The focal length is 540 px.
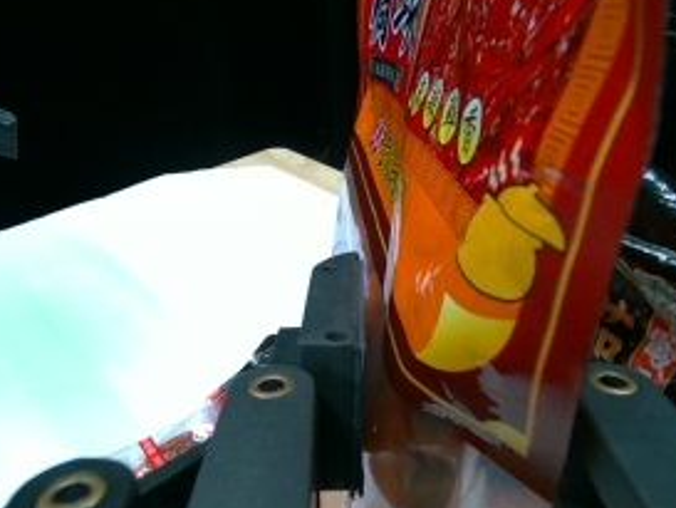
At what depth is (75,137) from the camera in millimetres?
1218

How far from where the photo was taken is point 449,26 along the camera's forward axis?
2.84 inches

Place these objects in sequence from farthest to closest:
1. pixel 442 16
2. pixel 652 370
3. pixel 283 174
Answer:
pixel 283 174 → pixel 652 370 → pixel 442 16

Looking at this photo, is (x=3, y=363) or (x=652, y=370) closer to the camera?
(x=652, y=370)

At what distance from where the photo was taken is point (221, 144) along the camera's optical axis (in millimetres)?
1521

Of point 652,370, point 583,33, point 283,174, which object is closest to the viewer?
point 583,33

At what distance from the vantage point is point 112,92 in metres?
1.26

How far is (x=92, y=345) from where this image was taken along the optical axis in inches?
16.29

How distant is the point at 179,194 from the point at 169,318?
22.2cm

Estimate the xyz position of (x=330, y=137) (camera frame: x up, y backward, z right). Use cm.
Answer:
(36.1, -168.2, -2.1)

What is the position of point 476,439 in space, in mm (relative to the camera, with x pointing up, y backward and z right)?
(-23, -67, 17)

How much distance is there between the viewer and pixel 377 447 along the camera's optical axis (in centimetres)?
8.5

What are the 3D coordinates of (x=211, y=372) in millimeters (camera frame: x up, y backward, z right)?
(-85, -386, -89)

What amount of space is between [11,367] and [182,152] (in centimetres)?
111.2

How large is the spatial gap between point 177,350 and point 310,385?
35.7 cm

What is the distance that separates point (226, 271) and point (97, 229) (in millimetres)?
164

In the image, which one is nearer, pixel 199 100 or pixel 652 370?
pixel 652 370

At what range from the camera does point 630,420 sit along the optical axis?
0.207 ft

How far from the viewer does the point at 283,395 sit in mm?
71

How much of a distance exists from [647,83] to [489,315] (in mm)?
29

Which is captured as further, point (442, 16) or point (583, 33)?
point (442, 16)

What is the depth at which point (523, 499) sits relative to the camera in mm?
65

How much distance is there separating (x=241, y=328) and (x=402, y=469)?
35.4 cm
